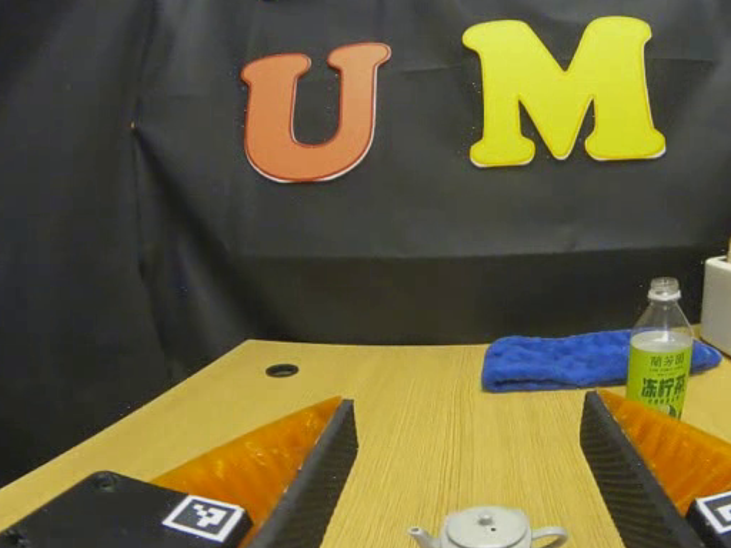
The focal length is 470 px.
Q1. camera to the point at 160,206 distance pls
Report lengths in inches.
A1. 33.6 inches

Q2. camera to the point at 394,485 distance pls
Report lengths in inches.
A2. 15.2 inches

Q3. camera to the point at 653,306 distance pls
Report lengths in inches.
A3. 12.5 inches

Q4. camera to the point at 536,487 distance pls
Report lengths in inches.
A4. 13.8 inches

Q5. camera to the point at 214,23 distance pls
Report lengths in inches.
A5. 31.4 inches

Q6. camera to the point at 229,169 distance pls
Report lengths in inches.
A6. 32.2 inches

